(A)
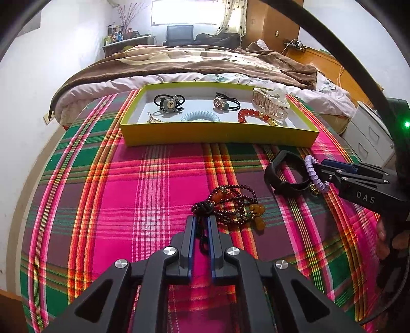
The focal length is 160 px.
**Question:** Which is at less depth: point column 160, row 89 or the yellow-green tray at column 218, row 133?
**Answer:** the yellow-green tray at column 218, row 133

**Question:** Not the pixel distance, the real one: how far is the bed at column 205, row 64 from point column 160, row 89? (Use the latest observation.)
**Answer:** 60.7 cm

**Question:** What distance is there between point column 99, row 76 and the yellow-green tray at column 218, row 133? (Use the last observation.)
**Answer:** 68.0 cm

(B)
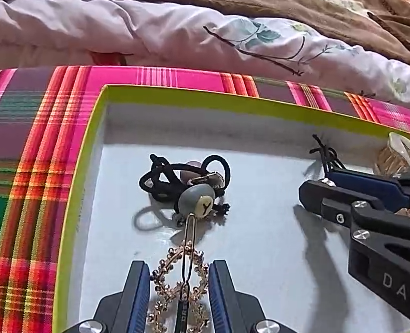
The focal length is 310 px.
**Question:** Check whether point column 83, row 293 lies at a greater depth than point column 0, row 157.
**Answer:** no

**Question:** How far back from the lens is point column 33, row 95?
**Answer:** 20.1 cm

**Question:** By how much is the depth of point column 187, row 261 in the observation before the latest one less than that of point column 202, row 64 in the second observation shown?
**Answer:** 42.2 cm

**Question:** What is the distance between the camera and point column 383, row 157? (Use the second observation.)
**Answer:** 21.5 cm

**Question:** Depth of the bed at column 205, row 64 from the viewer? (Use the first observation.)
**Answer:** 66.9 cm

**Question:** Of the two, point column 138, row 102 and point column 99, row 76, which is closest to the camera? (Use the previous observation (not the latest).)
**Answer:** point column 138, row 102

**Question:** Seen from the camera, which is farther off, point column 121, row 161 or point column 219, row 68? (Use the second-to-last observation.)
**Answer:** point column 219, row 68

